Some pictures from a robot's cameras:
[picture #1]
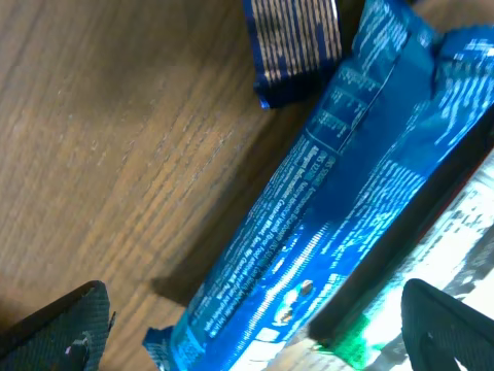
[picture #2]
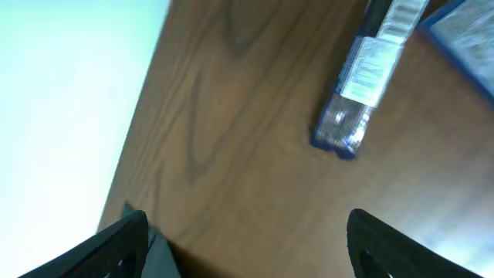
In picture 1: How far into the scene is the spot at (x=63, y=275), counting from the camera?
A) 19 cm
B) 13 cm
A) 19 cm
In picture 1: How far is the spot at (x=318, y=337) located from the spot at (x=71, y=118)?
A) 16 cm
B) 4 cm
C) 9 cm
A) 16 cm
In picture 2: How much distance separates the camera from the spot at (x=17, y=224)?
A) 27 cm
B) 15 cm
A) 27 cm
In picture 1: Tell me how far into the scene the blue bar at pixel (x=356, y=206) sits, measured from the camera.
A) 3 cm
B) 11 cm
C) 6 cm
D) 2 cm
B) 11 cm
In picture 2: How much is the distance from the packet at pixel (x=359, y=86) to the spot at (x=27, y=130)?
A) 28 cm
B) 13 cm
A) 28 cm
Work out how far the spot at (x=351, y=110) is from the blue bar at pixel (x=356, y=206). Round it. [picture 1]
3 cm.
